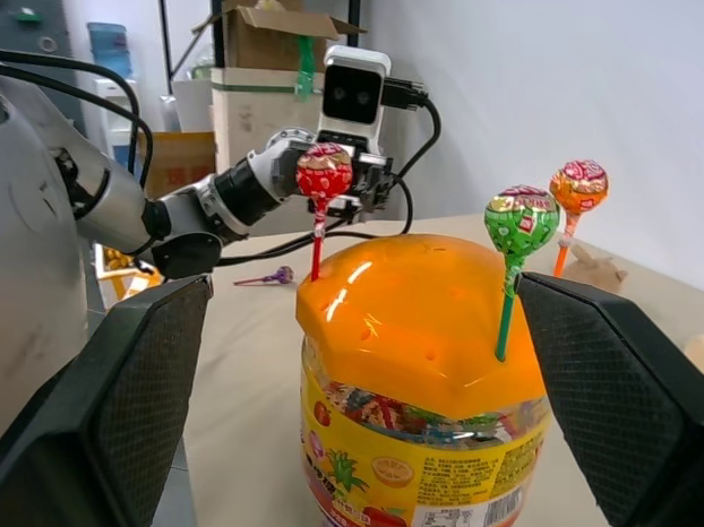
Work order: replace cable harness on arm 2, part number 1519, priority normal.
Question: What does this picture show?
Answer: A robot gripper's view of a workspace with a large candy jar, several lollipops and another robotic arm on a table.

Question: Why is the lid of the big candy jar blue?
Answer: It isn't blue; it's orange.

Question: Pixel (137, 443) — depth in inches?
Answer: 2.6 inches.

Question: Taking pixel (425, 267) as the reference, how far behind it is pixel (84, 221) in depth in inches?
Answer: 4.6 inches.

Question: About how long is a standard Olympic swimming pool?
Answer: An Olympic swimming pool is 50 metres long.

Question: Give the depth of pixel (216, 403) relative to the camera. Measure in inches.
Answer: 15.8 inches.

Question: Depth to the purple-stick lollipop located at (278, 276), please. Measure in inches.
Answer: 24.0 inches.

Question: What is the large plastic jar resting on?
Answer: The jar is resting on a light-coloured table.

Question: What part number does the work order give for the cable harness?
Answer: The part number for the cable harness is 1519.

